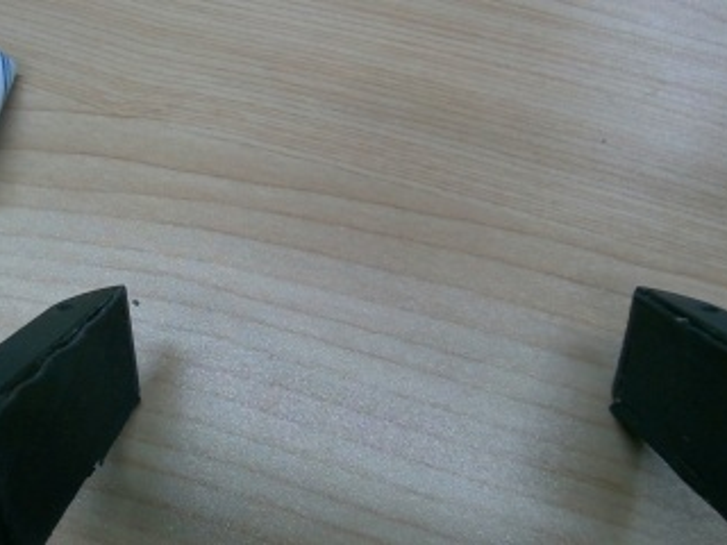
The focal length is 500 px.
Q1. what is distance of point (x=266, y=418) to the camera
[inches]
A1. 4 inches

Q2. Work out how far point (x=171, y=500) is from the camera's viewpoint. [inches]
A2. 3 inches

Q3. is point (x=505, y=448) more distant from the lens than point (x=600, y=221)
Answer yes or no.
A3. No

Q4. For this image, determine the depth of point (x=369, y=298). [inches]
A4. 4 inches

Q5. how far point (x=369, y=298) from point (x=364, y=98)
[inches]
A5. 2 inches

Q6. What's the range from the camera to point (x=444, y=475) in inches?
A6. 4 inches

